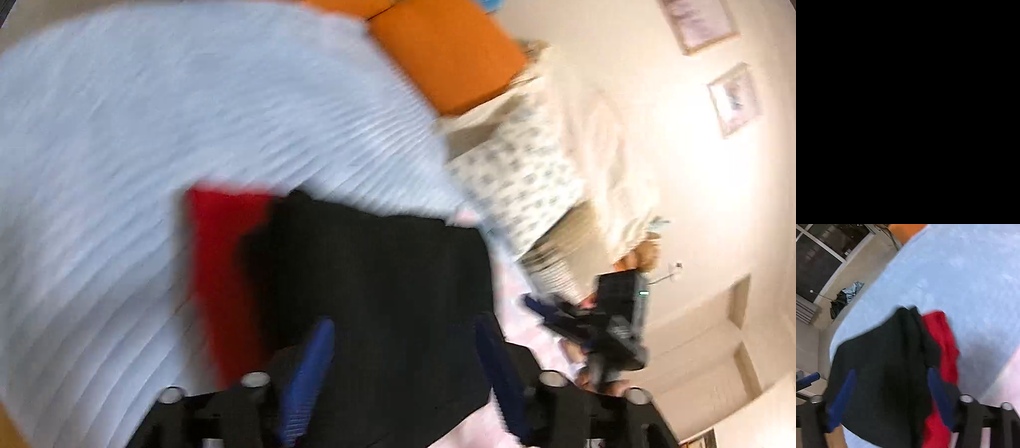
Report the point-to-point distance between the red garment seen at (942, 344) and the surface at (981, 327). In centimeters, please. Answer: 11.2 cm
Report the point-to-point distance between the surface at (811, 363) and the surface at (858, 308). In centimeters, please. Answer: 130.5 cm
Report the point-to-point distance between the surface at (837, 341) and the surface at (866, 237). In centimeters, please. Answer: 205.8 cm
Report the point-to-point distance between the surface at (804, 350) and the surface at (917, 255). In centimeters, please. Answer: 174.5 cm
